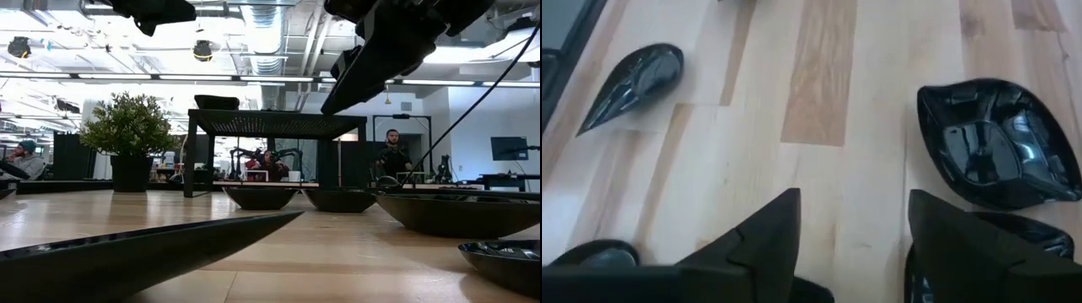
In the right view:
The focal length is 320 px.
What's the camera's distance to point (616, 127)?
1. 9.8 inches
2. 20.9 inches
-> 1.
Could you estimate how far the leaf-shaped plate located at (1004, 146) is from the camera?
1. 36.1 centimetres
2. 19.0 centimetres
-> 2.
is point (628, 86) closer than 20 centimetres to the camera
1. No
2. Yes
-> 1.
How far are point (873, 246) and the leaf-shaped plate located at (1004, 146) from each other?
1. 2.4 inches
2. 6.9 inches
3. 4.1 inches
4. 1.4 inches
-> 3.
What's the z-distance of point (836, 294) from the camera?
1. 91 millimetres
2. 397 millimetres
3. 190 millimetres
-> 3.
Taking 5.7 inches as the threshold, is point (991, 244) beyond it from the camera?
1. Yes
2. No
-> 2.
